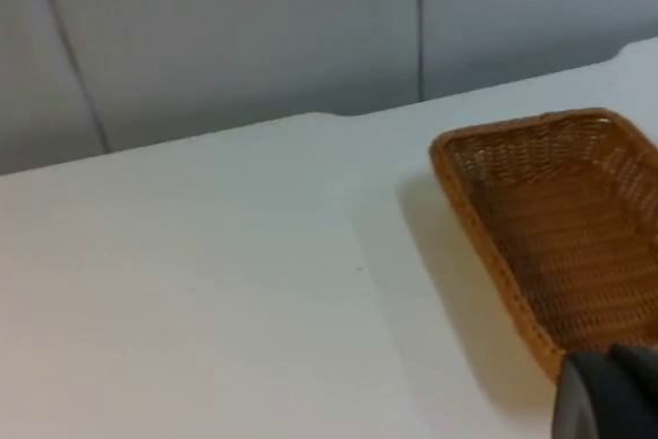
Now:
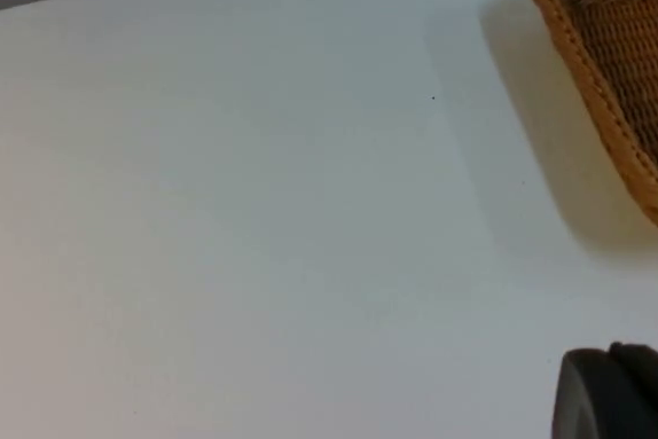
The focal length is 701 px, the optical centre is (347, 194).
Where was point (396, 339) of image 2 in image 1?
out of view
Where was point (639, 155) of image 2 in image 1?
[534, 327]
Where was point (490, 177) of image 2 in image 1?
[409, 346]
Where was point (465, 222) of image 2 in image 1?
[388, 392]
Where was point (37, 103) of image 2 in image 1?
out of view
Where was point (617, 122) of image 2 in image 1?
[514, 296]
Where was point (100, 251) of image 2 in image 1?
[33, 433]
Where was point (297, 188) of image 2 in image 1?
[230, 362]
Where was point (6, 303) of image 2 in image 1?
out of view
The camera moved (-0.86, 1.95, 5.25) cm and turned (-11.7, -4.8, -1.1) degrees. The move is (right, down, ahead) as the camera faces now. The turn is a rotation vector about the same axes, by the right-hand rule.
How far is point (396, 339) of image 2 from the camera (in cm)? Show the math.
Same point in image 1: out of view, so can't triangulate
Estimated depth ≈ 43.9 cm
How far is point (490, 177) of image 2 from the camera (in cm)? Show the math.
Same point in image 1: (409, 346)
Lens distortion: small
With the camera's turn undone = (409, 346) rotated by (11.7, 4.8, 1.1) degrees = (465, 203)
Parallax in y = 203 - 177 = 26 px
Pixels from centre = 203 - 194 = 9 px
Depth = (focal length * move down - pixels from centre * move ahead) / parallax = (701 * 1.95 - 9 * 5.25) / 26 = (1366.95 - 47.25) / 26 = 1319.7 / 26 = 50.8 cm
